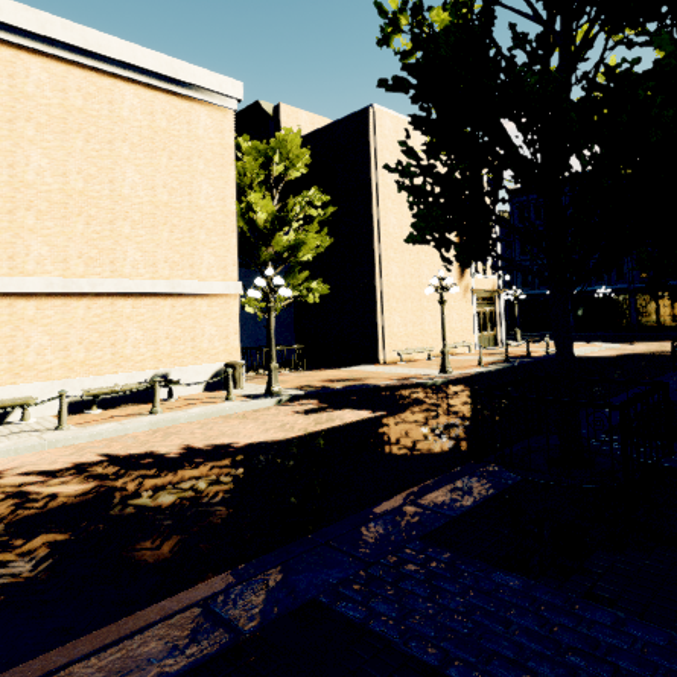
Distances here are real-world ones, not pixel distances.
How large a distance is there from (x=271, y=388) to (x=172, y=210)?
20.8 ft

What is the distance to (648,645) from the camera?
10.4 feet

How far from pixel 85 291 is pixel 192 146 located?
5.64 meters

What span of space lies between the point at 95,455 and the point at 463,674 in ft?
26.8

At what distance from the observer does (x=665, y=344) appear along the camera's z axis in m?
25.8

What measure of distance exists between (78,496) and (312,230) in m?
14.2

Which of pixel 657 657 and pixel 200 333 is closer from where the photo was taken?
pixel 657 657

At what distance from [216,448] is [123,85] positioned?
37.0 ft

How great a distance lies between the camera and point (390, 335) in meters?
22.0

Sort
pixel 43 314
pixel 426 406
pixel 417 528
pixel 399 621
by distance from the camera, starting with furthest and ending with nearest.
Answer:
pixel 43 314, pixel 426 406, pixel 417 528, pixel 399 621

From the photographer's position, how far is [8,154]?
12.5 m

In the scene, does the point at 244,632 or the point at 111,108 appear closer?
the point at 244,632

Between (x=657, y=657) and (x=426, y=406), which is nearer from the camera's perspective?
(x=657, y=657)

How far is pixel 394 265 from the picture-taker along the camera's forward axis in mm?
22184

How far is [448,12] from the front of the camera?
7775 millimetres

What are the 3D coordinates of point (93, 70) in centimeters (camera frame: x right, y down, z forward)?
(-687, -762, 1362)

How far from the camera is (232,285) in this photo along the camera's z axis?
16536mm

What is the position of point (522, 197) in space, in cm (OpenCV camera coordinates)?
(1714, -1324, 4271)

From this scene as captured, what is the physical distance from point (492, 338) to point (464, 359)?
7.35 m

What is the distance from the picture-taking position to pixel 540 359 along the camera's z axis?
20.0 meters

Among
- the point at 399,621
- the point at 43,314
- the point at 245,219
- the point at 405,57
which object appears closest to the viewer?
the point at 399,621

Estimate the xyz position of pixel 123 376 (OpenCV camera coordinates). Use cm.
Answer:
(-594, 96, 1442)

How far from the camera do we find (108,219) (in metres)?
14.1
